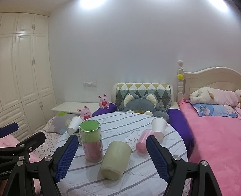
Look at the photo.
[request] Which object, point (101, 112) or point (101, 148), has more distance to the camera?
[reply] point (101, 112)
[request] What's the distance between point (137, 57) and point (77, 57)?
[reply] 93.3 centimeters
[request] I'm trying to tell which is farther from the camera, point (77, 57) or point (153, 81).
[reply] point (77, 57)
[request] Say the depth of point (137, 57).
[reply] 130.0 centimeters
